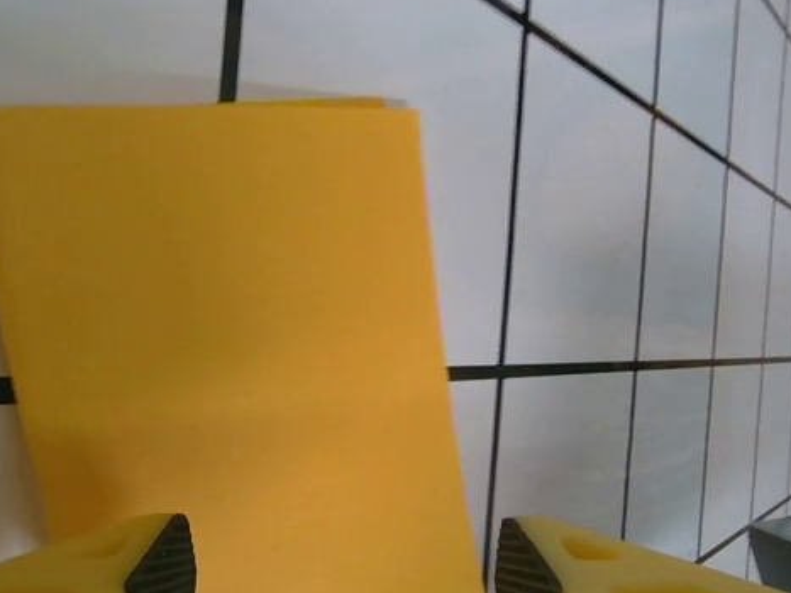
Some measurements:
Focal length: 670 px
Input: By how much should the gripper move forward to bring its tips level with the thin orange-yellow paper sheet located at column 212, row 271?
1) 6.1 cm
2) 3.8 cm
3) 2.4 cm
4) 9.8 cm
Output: 2) 3.8 cm
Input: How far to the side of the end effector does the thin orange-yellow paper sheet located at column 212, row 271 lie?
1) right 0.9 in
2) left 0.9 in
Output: 2) left 0.9 in
